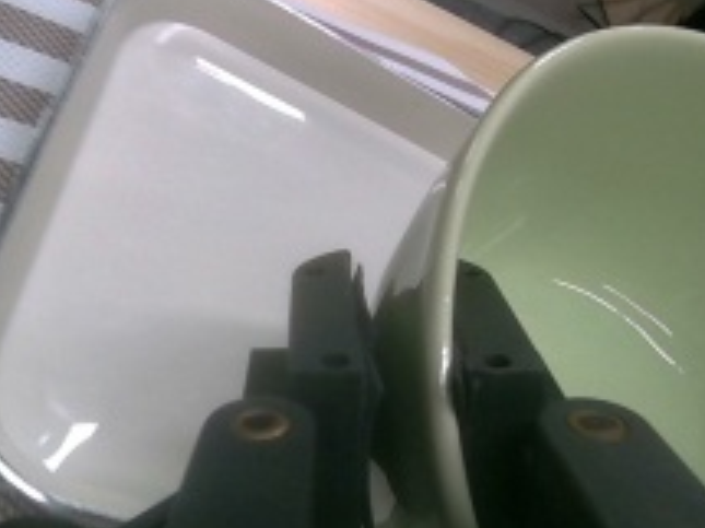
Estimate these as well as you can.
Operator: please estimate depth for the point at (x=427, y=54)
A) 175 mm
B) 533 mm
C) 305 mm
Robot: C
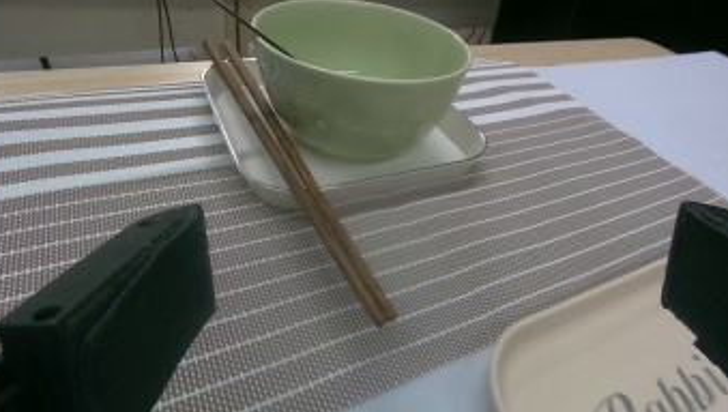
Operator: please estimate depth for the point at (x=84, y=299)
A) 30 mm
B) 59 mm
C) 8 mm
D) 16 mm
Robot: B
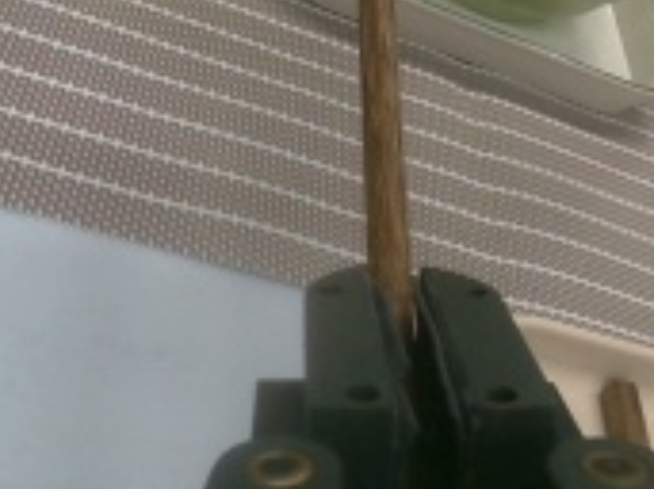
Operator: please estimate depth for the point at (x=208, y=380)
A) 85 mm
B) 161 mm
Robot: B
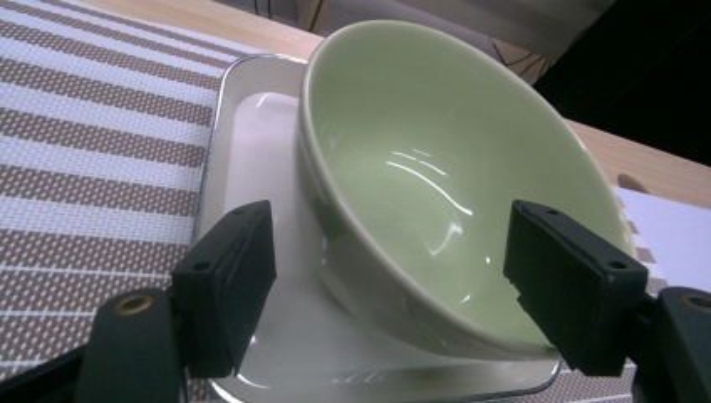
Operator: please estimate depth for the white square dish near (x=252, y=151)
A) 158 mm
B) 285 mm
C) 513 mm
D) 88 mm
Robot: A
